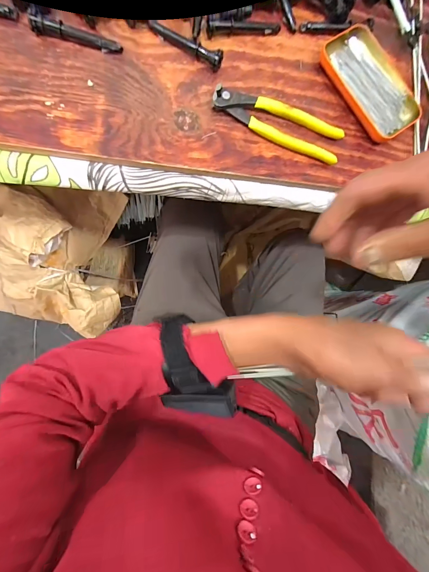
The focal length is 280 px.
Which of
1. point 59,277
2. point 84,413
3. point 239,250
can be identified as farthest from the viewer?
point 239,250

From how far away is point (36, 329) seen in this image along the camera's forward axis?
100.6 centimetres

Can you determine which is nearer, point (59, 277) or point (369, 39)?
point (369, 39)

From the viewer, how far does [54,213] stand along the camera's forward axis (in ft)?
1.749

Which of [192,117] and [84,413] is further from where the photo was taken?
[192,117]

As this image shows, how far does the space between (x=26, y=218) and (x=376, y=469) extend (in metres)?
1.423

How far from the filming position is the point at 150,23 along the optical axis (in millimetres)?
341

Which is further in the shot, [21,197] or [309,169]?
[21,197]

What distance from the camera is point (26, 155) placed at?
1.072 feet

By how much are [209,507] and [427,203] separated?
22.5 cm

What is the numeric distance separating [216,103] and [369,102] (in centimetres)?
20.9

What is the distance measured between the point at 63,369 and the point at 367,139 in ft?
1.474

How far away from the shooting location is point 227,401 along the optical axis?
26.2cm

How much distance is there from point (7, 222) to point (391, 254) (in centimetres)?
61.3

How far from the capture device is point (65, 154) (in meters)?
0.316

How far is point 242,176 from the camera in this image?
34.7 cm

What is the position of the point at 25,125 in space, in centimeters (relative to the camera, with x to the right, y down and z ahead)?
(-20.7, -17.6, 31.2)

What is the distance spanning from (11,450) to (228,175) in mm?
323

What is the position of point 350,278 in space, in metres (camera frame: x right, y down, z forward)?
(0.524, -0.029, 1.093)

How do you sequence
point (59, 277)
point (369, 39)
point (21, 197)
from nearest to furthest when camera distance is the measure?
point (369, 39), point (21, 197), point (59, 277)

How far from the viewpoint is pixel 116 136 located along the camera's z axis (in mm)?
325

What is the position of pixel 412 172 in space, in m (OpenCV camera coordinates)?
(0.121, -0.069, 0.173)

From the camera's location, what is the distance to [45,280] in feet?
2.263
